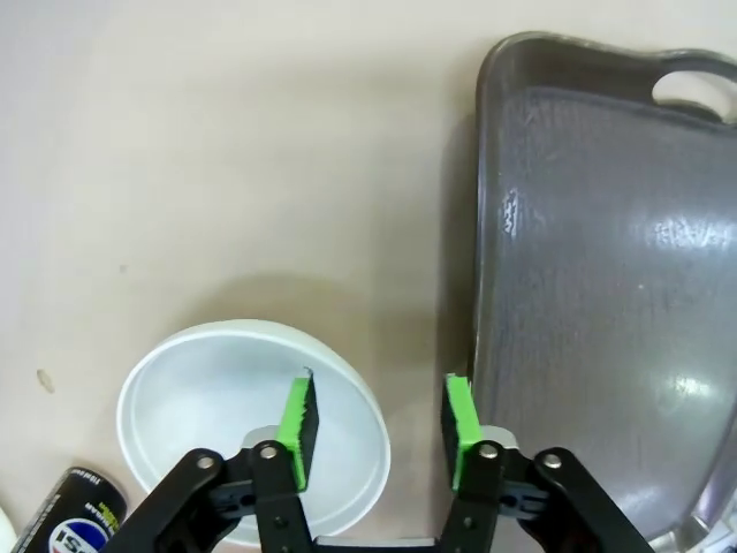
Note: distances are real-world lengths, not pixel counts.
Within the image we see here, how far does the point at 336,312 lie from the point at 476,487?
0.373ft

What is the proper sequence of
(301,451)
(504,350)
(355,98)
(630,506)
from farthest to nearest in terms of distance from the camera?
1. (630,506)
2. (504,350)
3. (355,98)
4. (301,451)

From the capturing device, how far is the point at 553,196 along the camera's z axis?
0.176 m

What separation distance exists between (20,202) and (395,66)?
197 millimetres

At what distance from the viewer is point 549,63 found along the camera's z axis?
0.484 ft

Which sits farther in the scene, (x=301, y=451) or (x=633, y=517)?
(x=633, y=517)

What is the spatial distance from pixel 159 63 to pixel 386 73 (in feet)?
0.326

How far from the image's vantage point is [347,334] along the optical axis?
191 mm

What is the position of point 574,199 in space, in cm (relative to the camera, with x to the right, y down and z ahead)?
(9.3, -4.0, 17.8)

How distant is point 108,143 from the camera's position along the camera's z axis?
0.155 m

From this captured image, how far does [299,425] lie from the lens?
0.373 ft

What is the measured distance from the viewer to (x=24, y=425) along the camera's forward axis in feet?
0.641

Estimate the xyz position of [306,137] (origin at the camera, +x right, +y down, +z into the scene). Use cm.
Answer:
(-2.8, -6.1, 16.4)

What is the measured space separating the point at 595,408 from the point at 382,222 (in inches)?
6.50

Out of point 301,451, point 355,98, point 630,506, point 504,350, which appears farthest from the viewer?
point 630,506

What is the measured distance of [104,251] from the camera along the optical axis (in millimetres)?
170

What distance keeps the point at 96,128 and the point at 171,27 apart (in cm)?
5.7

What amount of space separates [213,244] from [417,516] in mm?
198

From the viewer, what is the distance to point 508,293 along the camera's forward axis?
0.188m

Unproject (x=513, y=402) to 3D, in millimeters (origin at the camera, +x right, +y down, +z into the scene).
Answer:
(73, 62, 207)

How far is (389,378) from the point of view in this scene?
0.200 meters

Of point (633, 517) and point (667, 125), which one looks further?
point (633, 517)
